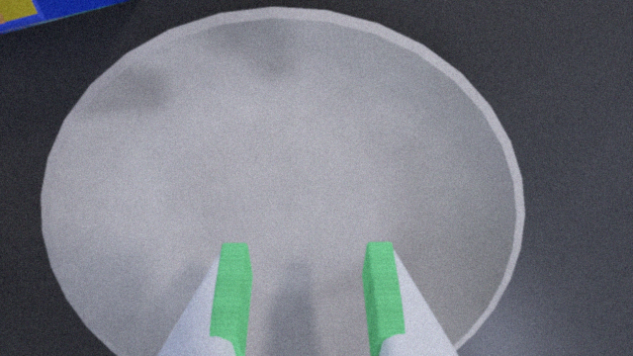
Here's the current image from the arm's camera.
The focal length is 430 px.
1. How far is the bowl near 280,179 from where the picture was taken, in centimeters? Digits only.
18.3
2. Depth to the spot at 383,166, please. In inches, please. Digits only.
7.2
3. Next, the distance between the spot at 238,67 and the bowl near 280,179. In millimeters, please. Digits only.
52
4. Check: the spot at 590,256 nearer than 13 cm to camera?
No.
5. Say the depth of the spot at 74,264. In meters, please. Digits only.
0.166
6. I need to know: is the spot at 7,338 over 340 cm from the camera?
No.
